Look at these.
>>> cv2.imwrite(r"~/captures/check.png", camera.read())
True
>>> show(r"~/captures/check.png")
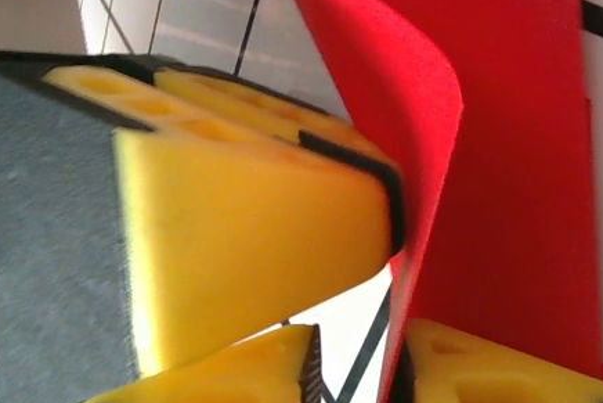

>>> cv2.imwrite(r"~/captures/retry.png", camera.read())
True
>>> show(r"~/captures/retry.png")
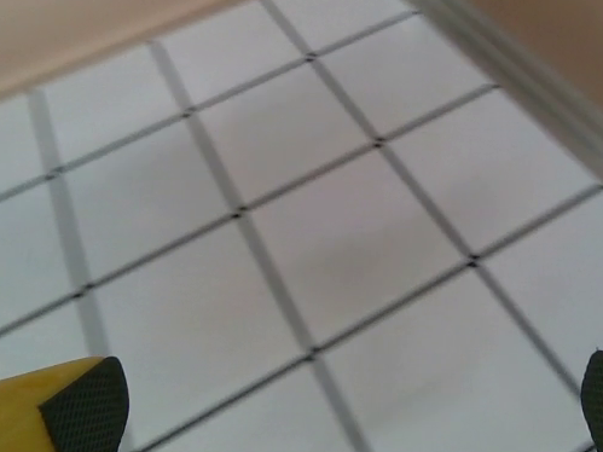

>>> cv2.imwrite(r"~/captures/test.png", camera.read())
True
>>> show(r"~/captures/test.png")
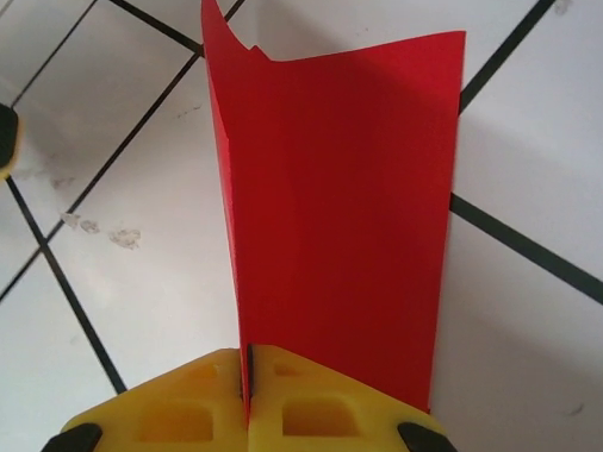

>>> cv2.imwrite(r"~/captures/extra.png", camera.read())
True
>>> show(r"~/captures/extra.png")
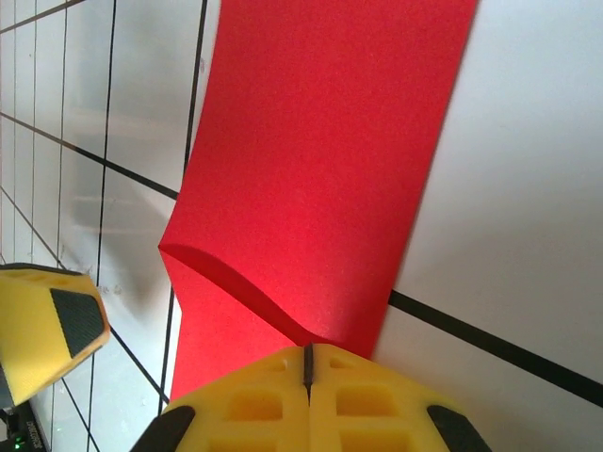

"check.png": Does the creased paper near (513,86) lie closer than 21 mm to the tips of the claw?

no

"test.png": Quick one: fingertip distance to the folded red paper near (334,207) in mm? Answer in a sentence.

The folded red paper near (334,207) is located 51 mm from the end effector's fingertips.

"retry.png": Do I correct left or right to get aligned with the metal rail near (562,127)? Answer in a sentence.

Relative to the end effector, the metal rail near (562,127) falls on the right.

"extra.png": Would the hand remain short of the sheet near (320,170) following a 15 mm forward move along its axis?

yes

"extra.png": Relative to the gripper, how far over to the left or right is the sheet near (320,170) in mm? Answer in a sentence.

I need to move sideways to line up with the sheet near (320,170), and the move is 3 mm right.

